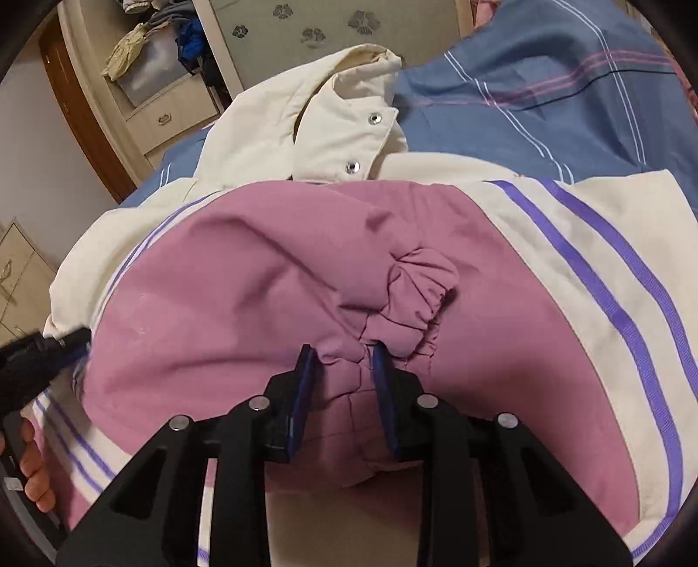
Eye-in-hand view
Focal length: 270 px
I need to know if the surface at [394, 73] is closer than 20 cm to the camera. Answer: Nope
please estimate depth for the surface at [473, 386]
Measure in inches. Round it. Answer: 4 in
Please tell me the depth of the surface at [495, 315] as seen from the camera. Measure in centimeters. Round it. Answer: 10 cm
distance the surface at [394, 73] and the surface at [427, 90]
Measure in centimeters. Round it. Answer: 18 cm
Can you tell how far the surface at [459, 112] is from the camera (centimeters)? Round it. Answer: 31 cm
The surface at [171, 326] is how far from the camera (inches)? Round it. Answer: 4 in
